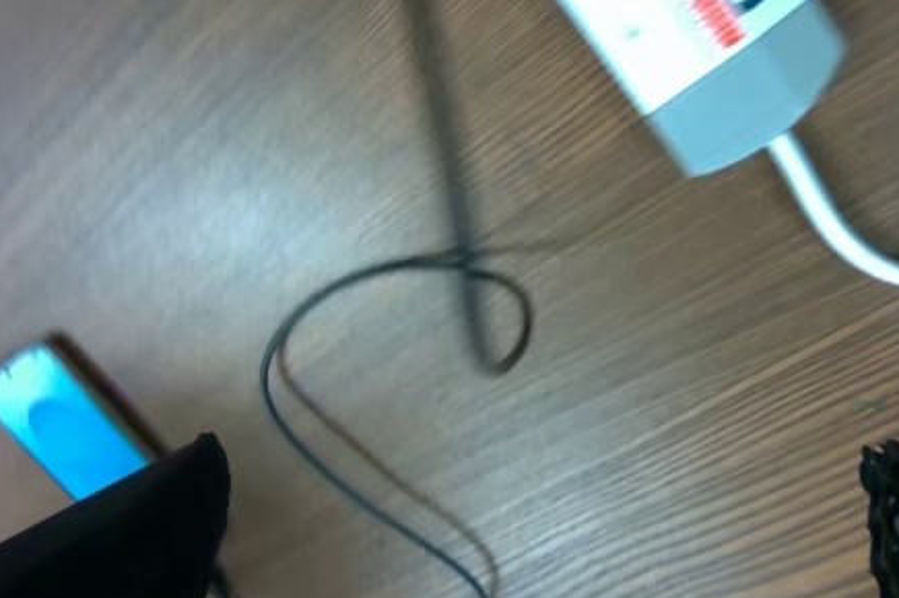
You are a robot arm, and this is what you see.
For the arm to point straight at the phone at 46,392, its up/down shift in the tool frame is 0.150 meters down.
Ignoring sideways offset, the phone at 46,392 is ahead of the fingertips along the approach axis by 0.209 meters.
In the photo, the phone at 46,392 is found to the left of the gripper.
